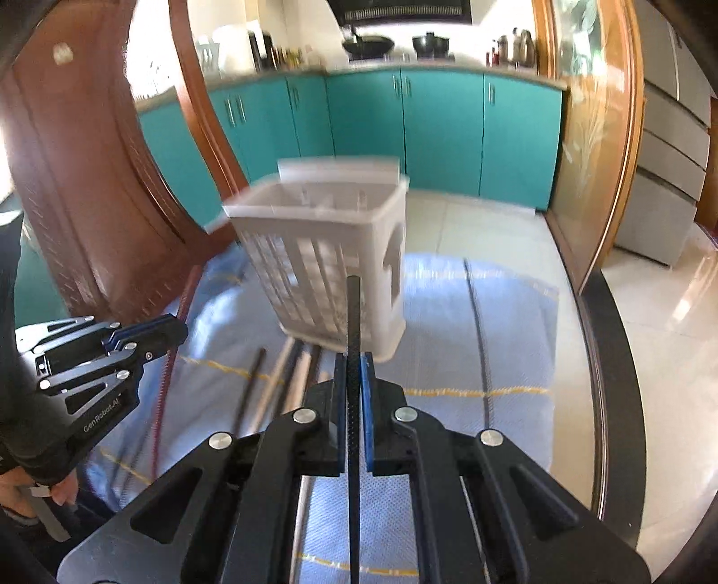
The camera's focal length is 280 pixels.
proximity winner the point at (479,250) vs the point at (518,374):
the point at (518,374)
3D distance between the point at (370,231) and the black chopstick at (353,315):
5.7 centimetres
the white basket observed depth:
18.4 centimetres
